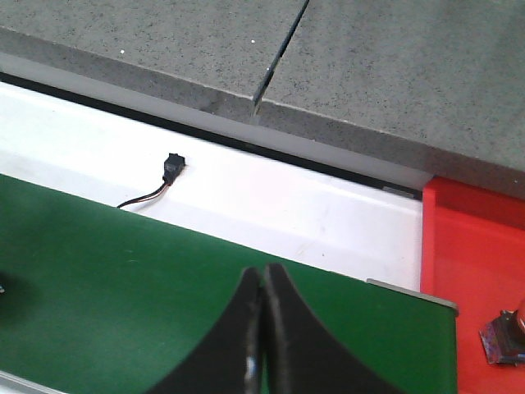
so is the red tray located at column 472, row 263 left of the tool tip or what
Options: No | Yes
No
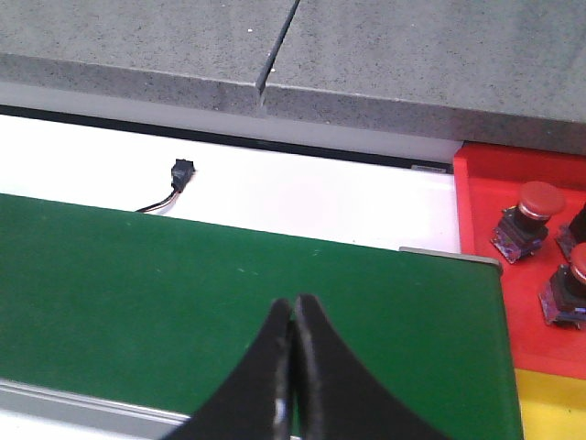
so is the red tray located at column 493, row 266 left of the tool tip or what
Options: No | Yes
No
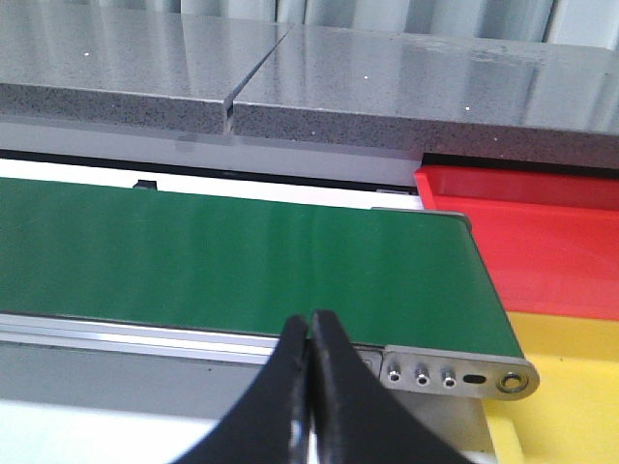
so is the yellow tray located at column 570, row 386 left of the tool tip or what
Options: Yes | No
No
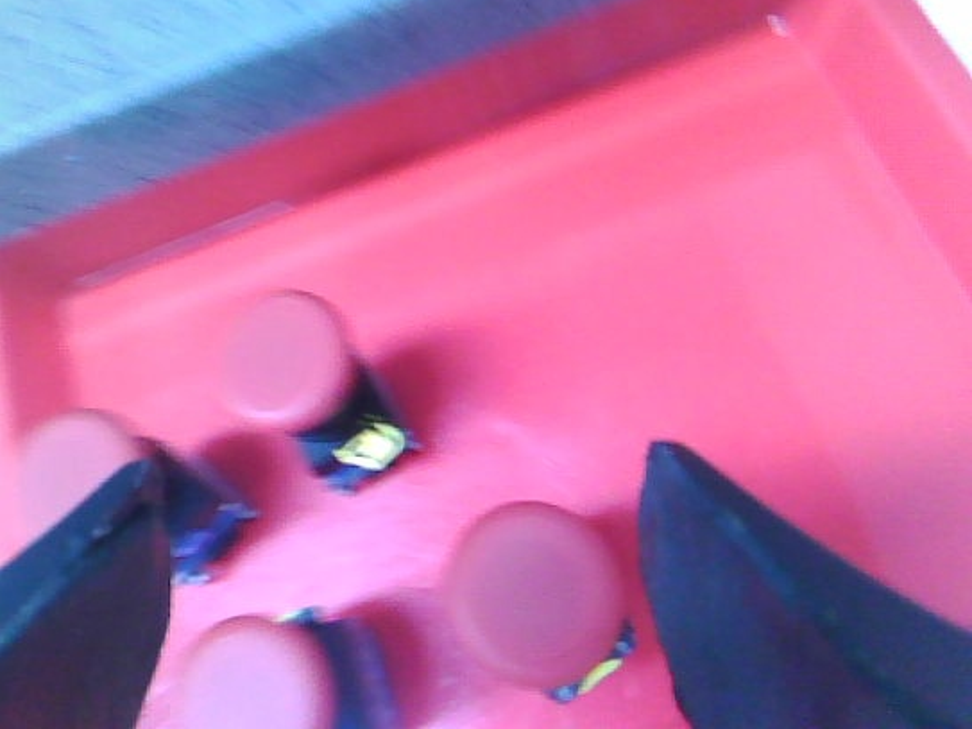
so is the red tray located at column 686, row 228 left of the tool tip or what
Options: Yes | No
No
